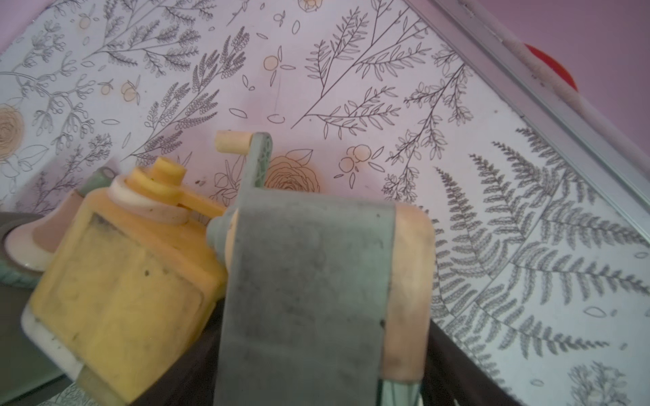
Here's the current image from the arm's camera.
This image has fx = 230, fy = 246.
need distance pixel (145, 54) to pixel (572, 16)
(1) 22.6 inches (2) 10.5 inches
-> (2) 10.5 inches
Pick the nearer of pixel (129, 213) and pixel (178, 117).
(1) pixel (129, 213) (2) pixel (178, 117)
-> (1) pixel (129, 213)
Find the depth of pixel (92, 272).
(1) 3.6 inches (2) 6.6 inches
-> (1) 3.6 inches
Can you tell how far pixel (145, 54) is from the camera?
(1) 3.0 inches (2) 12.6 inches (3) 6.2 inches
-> (3) 6.2 inches
